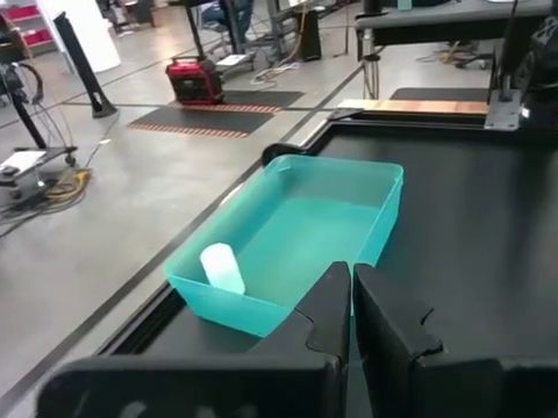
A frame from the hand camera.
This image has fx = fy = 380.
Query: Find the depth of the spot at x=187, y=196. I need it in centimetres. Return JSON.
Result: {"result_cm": 232.5}
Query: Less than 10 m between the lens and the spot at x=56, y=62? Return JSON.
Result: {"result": true}
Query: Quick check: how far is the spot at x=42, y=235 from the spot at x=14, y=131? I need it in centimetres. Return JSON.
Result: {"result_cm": 186.3}
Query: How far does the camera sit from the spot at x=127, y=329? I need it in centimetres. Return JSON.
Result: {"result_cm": 40.1}
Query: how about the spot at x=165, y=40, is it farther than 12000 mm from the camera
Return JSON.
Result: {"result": false}
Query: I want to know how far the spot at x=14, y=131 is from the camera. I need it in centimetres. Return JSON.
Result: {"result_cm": 361.8}
